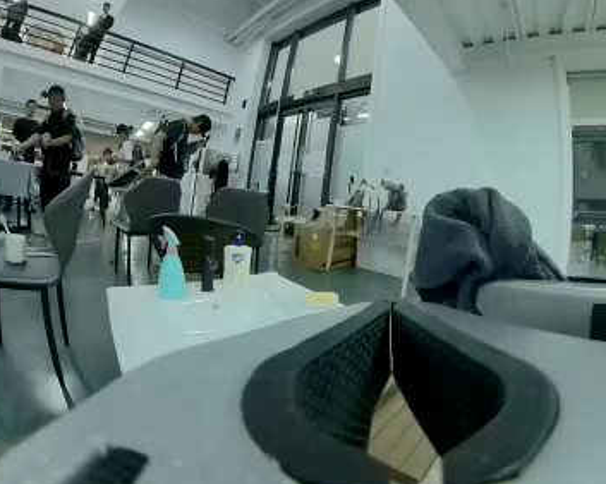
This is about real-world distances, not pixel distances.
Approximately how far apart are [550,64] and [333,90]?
10.834 ft

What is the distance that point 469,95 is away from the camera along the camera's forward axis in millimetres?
2105

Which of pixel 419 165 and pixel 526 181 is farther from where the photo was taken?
pixel 419 165

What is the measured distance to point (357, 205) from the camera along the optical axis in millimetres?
2535

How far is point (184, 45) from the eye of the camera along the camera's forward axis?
15.936 feet

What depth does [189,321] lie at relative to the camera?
0.70m

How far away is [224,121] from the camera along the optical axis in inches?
237.83

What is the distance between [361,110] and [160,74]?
4507mm

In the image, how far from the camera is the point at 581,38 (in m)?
0.98

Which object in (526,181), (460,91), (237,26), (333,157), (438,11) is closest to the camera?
(438,11)

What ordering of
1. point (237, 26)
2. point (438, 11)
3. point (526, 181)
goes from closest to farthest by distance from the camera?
1. point (438, 11)
2. point (526, 181)
3. point (237, 26)

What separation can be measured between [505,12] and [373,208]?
234.5 centimetres

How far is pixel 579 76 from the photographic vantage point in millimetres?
1260

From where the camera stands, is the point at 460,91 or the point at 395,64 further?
the point at 395,64

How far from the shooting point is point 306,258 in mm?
3085

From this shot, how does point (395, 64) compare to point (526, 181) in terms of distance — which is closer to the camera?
point (526, 181)

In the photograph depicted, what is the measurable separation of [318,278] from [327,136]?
257.2 centimetres

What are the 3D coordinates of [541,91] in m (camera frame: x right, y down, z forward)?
(2.329, -1.426, 1.539)

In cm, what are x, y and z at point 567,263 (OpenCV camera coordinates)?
(237.1, 37.5, 164.3)

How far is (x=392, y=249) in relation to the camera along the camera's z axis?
2792mm

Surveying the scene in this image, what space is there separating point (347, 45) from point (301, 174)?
250.0 centimetres

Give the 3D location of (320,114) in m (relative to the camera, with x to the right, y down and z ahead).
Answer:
(0.215, -2.245, 4.259)

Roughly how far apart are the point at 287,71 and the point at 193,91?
2291mm
